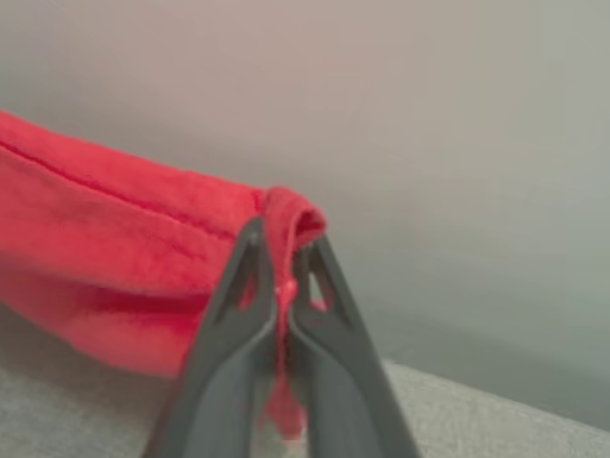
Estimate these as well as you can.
1. Is the camera more than 600mm away from pixel (420, 419)?
Options: Yes | No
No
2. Distance of pixel (602, 283) from the lens?
Options: 3850mm | 404mm | 857mm | 1816mm
404mm
3. Tell me the distance from the camera to pixel (360, 217).
Options: 2905mm | 810mm | 1534mm | 428mm
428mm
4. does pixel (440, 338) sit further than 1000mm away from the lens
Options: Yes | No
No
5. How far back from the lens is pixel (222, 142)?
Options: 422mm | 229mm
422mm
6. Any idea how far pixel (453, 201) is from pixel (602, 283)?
Options: 210mm | 112mm
112mm
7. What is the distance between the camera and pixel (530, 288)?
Options: 424mm | 815mm | 1566mm
424mm
